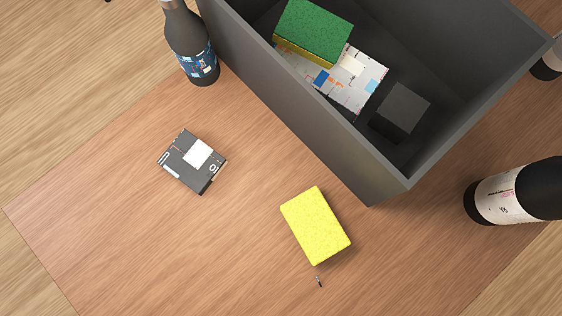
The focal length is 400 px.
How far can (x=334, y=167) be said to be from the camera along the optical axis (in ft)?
2.091

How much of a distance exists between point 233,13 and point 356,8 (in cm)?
32.5

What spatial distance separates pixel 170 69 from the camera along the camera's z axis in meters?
1.534

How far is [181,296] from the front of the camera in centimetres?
63.3

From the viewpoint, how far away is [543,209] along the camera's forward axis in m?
0.475

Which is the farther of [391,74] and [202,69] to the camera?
[391,74]

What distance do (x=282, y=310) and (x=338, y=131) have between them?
1.018 ft

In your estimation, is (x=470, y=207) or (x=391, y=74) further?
(x=391, y=74)

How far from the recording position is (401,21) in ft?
2.200

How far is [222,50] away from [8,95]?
126.8 cm

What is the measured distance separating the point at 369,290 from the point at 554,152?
39.1 centimetres

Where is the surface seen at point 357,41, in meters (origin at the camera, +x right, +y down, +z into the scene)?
(0.136, -0.208, 0.719)

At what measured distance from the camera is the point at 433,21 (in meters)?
0.612

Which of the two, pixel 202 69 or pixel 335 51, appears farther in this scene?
pixel 202 69

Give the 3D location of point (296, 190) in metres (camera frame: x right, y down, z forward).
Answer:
(0.026, 0.054, 0.667)

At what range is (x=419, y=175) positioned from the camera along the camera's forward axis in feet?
1.472

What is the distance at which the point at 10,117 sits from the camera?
1.496 m
